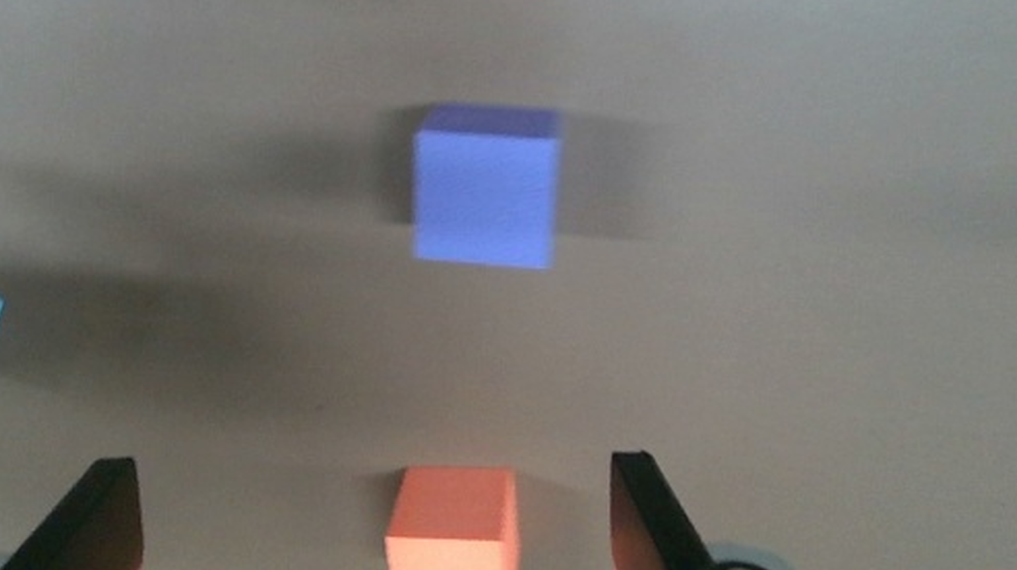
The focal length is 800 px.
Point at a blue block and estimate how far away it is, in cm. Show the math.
Pixel: (486, 160)
Edges: (415, 181), (554, 189)
Span in the image = √((554 - 415)² + (189 - 181)²) = 139 px
True span ≈ 6.0 cm
Distance from the camera = focal length × true span / span in the image = 800 × 6.0 / 139 = 34.5 cm
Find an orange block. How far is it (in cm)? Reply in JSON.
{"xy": [453, 535], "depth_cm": 41.5}
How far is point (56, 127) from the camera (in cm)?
44.7
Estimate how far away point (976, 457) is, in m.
0.413
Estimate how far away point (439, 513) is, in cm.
43.4
